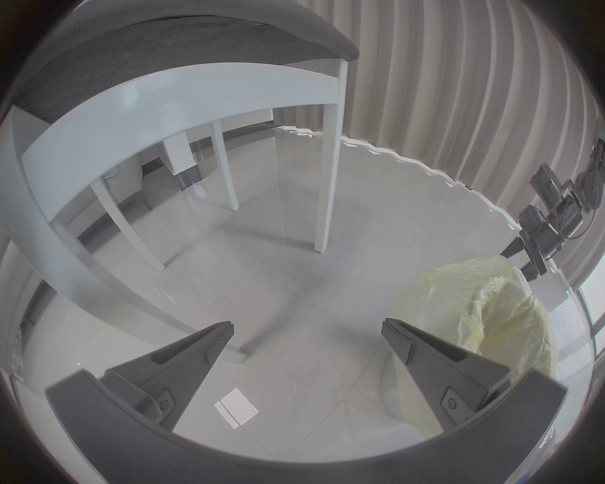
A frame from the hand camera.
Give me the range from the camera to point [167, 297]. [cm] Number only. 35
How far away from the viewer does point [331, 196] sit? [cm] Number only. 34
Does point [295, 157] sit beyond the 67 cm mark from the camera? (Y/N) Y.
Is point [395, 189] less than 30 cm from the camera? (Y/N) N.
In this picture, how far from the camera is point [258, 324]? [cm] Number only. 33
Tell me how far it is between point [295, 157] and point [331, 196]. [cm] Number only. 76
